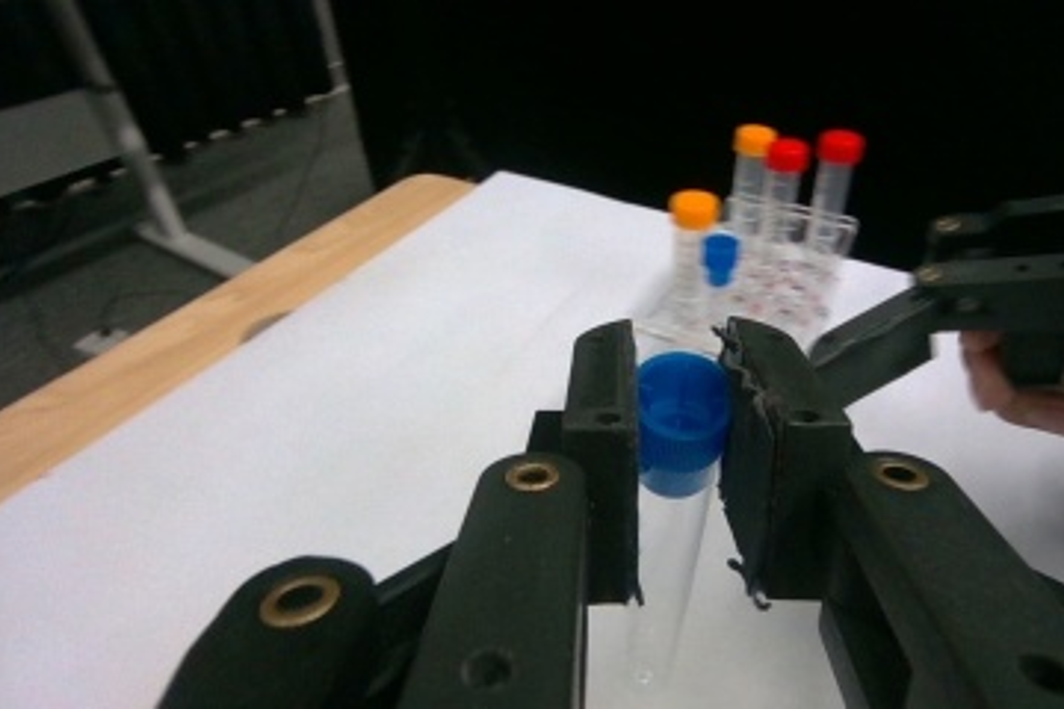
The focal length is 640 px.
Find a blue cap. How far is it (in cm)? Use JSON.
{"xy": [684, 400], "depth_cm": 9.3}
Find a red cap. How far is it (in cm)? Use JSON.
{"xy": [840, 143], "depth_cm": 34.2}
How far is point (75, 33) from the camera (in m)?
1.256
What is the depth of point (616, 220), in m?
0.527
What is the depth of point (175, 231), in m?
1.539
